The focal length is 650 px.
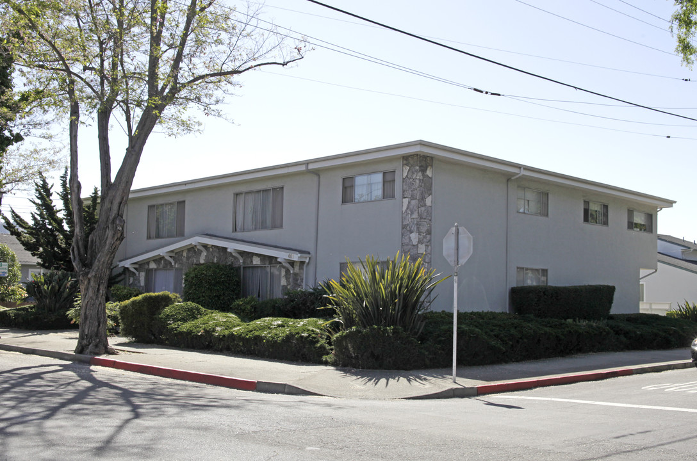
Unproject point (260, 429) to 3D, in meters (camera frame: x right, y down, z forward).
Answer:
(-0.98, 2.21, 7.18)

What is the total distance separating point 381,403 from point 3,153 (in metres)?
18.2

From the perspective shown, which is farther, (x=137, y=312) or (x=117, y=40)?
(x=137, y=312)

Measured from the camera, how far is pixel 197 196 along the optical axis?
23.4 metres

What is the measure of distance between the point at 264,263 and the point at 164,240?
19.7 ft

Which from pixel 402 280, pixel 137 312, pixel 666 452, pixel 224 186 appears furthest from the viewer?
pixel 224 186

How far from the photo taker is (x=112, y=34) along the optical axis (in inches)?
559

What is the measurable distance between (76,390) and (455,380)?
612 centimetres

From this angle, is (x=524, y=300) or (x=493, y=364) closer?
(x=493, y=364)

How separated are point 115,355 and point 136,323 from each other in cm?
278

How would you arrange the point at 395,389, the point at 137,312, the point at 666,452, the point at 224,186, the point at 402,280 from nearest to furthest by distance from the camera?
the point at 666,452
the point at 395,389
the point at 402,280
the point at 137,312
the point at 224,186

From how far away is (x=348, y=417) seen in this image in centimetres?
813

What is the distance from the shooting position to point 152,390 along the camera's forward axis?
10.2m

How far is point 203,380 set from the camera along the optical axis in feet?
38.3

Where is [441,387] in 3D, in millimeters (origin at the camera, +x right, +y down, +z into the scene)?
(1543, 2594, 10703)

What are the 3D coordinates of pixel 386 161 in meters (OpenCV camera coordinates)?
(1.04, -1.90, 17.66)

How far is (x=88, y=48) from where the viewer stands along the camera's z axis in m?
14.4

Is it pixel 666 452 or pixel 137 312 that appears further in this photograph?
pixel 137 312

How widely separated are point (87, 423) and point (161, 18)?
10.4 m

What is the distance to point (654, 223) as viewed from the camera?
2569 cm

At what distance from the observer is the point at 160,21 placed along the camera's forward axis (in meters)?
14.7

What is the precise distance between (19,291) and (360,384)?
25065mm

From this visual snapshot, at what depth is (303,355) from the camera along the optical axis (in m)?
13.6
